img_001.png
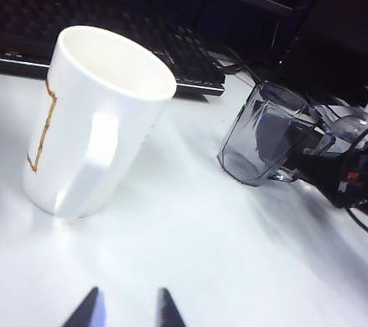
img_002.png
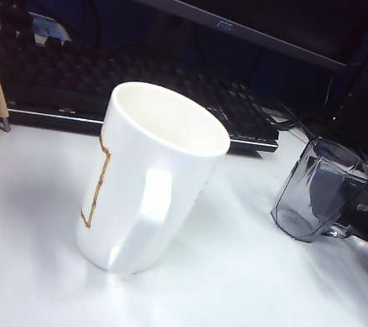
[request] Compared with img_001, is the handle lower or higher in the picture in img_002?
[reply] lower
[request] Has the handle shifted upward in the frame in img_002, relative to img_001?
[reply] no
